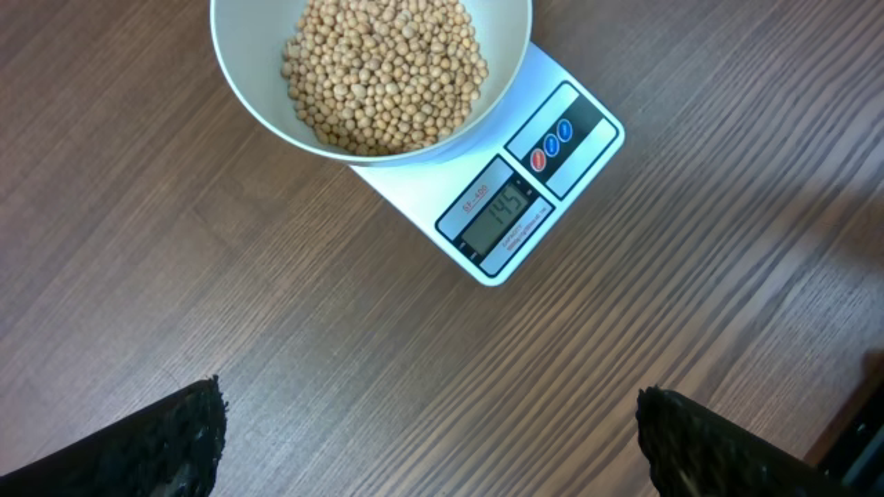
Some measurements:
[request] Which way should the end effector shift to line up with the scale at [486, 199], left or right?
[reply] My answer: right.
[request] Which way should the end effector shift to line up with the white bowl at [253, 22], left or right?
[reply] My answer: left.
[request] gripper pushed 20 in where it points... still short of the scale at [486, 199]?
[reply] no
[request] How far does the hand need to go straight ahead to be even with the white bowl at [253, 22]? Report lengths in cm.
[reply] The white bowl at [253, 22]: 21.2 cm.
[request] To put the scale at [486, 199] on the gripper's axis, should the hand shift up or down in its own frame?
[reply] Go down.
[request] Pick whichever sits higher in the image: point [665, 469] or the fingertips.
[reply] The fingertips are higher in the image.
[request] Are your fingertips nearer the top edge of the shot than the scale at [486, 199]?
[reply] No.
